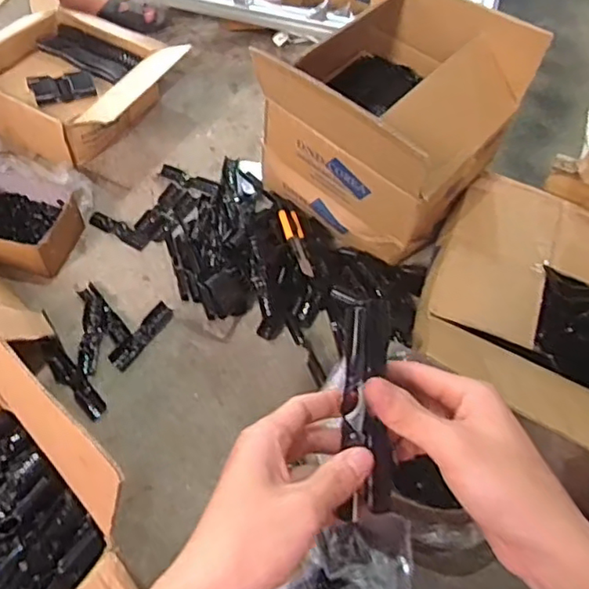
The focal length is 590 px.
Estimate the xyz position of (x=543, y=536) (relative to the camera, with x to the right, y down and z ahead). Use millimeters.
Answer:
(129, 122, 383)

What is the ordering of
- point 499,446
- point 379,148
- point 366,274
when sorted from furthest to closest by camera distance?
1. point 366,274
2. point 379,148
3. point 499,446

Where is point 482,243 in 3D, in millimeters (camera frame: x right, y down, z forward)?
(281, -91, 973)

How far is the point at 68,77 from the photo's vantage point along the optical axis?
1143 millimetres

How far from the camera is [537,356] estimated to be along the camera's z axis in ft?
2.958

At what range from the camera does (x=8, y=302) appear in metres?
0.948

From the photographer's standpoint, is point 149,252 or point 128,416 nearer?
point 128,416

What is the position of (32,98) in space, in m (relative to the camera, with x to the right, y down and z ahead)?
(-0.557, -0.411, 1.135)

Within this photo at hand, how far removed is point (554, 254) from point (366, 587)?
20.99 inches

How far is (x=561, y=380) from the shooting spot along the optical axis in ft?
2.783

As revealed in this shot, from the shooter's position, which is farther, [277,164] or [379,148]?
[277,164]

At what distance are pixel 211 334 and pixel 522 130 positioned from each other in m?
0.815

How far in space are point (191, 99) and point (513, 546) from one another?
1.127 meters

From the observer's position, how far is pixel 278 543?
0.370m

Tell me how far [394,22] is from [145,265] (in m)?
0.619

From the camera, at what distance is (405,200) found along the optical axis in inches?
34.45

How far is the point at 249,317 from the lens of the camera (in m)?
1.015

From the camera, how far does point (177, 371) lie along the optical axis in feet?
3.228

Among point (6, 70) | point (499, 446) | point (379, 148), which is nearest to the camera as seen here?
point (499, 446)

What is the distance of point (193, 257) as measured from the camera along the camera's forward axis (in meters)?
1.030

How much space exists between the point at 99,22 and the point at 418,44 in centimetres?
74.0

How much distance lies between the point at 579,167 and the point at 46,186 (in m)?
0.932
